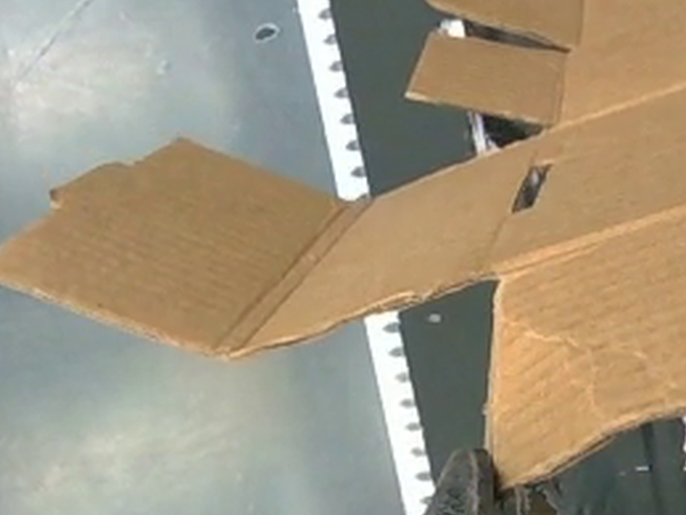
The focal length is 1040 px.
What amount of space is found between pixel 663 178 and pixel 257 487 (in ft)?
1.109

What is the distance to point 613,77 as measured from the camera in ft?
0.793

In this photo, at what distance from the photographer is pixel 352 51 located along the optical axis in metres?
0.431

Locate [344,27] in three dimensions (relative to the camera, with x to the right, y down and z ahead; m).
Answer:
(0.002, -0.092, 0.431)

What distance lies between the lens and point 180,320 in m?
0.201

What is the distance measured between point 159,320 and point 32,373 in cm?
34.2

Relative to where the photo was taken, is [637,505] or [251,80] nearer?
[637,505]

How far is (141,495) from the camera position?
1.641 feet

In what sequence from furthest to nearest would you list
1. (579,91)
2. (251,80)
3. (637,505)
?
(251,80), (637,505), (579,91)

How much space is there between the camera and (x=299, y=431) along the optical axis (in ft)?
1.511

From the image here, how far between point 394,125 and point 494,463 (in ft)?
0.992

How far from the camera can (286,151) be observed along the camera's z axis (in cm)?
44.8

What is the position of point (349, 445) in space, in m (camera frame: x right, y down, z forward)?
(0.003, 0.082, 0.451)

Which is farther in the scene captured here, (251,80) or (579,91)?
(251,80)

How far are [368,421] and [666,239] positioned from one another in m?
0.308

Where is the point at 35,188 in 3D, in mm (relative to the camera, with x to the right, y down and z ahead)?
(-138, -30, 505)

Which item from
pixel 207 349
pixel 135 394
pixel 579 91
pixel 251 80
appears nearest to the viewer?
pixel 207 349

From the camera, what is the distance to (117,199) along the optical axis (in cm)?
22.4

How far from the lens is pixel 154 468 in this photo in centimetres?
49.6

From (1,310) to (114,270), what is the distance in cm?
33.7

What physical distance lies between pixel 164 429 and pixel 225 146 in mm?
134

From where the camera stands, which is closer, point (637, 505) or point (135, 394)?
point (637, 505)

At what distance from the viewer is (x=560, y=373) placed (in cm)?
13.4
